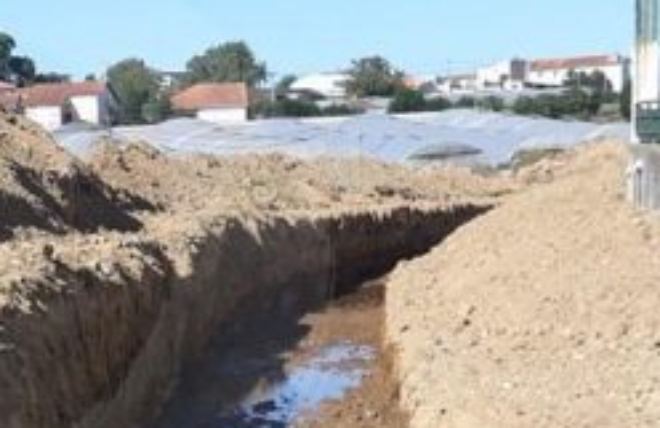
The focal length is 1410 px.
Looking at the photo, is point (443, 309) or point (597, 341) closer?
point (597, 341)

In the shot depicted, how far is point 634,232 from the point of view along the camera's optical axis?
64.9 ft

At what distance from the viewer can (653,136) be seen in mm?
23125

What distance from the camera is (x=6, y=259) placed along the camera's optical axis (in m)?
15.6

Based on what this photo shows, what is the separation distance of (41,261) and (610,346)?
19.9ft

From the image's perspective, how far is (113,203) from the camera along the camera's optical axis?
29.5 meters

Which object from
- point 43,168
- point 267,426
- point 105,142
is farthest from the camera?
point 105,142

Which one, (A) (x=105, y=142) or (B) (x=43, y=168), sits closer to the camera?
(B) (x=43, y=168)

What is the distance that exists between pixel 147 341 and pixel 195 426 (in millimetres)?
1460

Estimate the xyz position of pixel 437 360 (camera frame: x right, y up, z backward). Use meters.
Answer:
(1.22, -1.67, -16.44)

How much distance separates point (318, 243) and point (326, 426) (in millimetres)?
14819

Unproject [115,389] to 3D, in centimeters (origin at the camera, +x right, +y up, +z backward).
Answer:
(-241, -198, -1581)

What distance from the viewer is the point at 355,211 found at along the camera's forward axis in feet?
114

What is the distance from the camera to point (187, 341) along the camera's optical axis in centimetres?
2107

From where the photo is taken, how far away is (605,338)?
14162mm

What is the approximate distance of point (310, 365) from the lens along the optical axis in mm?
21843

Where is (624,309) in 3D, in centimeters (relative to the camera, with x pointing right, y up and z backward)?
(301, -98, -1503)

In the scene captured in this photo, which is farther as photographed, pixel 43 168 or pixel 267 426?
pixel 43 168

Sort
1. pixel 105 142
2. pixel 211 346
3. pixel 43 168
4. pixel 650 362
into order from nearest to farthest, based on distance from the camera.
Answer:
pixel 650 362 < pixel 211 346 < pixel 43 168 < pixel 105 142

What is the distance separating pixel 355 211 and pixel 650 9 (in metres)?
11.0

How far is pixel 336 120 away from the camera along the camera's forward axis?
5600cm

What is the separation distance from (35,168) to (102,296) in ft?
36.7

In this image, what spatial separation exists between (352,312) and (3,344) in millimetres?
16445
